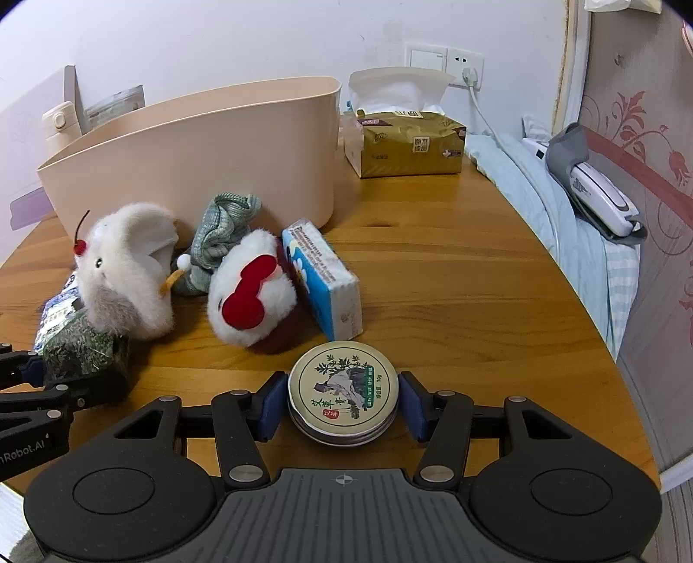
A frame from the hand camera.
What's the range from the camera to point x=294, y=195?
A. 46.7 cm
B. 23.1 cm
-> B
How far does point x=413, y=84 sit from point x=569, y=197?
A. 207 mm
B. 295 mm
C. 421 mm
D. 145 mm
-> B
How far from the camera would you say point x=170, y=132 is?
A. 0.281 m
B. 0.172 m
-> B
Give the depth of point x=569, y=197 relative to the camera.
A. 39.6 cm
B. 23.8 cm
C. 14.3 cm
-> A
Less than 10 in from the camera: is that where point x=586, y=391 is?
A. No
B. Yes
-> B
